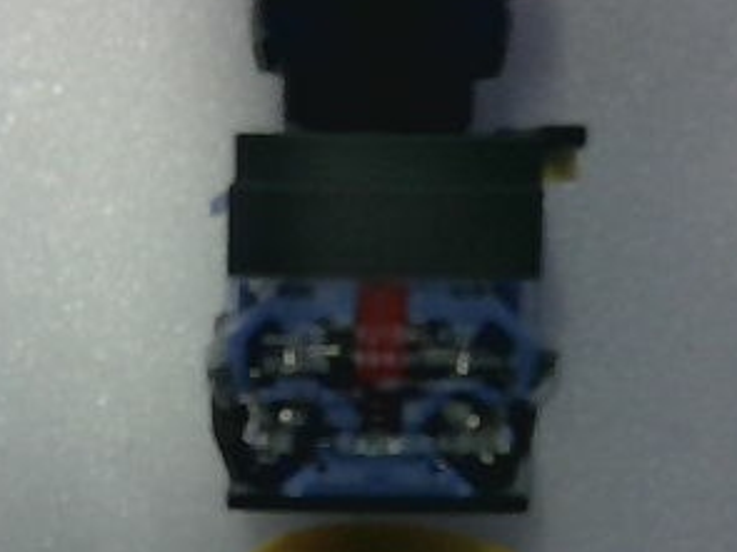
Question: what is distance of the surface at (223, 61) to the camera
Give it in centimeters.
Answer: Roughly 15.3 centimeters.

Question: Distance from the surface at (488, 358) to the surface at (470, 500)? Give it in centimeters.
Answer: I'd say 1.6 centimeters.

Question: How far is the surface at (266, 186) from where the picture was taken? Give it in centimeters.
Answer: About 12.1 centimeters from the camera.

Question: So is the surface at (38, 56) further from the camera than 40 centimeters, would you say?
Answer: no

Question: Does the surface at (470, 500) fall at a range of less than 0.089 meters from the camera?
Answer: no

